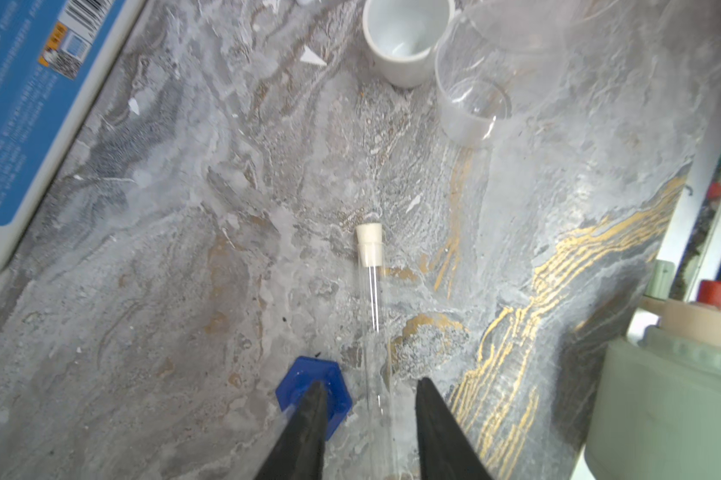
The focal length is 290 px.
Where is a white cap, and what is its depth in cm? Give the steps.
Pixel: (370, 232)
Opposite edges: (368, 223), (370, 266)
Span in the image = sqrt((370 - 368)^2 + (266 - 223)^2) = 43 px
Real span: about 2.4 cm
Depth = focal length * real span / span in the image = 290 * 2.4 / 43 = 16.2 cm
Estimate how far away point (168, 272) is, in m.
0.188
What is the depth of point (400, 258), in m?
0.167
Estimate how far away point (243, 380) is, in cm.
17.4
